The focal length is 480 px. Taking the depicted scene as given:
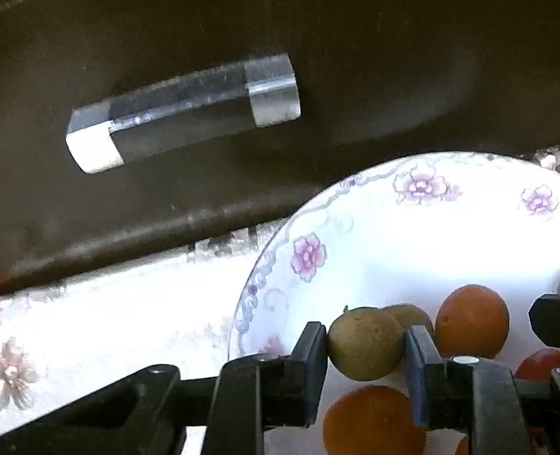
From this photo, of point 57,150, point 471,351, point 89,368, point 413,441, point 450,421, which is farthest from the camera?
point 89,368

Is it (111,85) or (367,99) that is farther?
(367,99)

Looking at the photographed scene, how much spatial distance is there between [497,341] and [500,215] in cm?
7.0

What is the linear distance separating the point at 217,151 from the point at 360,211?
2.73 inches

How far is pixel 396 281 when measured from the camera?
20.8 centimetres

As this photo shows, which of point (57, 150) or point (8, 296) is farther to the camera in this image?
point (8, 296)

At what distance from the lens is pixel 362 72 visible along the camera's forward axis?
0.190 m

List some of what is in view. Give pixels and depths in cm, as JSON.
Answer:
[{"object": "small olive-brown fruit", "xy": [364, 344], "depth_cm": 14.1}, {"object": "metal handle", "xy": [183, 111], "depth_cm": 16.9}, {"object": "white floral plate", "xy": [415, 227], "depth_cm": 21.7}]

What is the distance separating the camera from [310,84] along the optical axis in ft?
0.629

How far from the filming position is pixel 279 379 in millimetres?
108

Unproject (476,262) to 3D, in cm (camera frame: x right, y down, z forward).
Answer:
(8.9, 1.6, 20.6)

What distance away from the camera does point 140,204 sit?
22.0 cm

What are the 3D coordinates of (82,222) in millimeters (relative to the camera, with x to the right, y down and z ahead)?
(-97, -2, 221)

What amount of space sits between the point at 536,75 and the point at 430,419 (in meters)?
0.183

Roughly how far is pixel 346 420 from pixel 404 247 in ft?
0.303

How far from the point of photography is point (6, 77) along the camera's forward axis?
0.526 feet

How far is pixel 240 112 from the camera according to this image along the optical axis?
0.573 feet

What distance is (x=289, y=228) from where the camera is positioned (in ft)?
0.671
